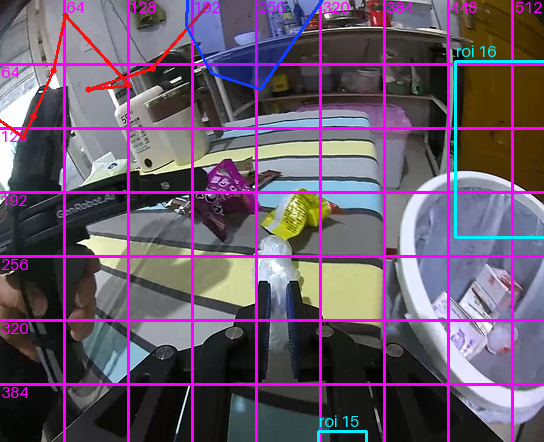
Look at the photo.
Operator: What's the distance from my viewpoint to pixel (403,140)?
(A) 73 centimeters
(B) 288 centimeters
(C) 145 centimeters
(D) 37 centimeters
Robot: A
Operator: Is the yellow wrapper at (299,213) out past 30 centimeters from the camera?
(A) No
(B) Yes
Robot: A
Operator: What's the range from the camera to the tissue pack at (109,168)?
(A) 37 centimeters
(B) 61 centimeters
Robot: A
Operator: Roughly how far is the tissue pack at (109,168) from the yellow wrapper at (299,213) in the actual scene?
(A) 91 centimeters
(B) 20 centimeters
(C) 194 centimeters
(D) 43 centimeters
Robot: D
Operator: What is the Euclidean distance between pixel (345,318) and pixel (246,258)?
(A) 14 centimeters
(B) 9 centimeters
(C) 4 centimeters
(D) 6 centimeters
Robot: B
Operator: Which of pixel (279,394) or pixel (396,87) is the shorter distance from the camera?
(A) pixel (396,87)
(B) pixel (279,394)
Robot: B
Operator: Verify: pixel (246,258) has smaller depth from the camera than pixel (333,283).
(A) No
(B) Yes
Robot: A
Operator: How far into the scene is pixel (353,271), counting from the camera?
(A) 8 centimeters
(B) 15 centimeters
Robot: B
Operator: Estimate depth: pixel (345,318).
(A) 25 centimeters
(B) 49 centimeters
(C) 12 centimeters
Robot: C
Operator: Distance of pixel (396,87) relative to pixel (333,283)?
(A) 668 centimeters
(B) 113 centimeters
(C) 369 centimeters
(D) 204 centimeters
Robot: B
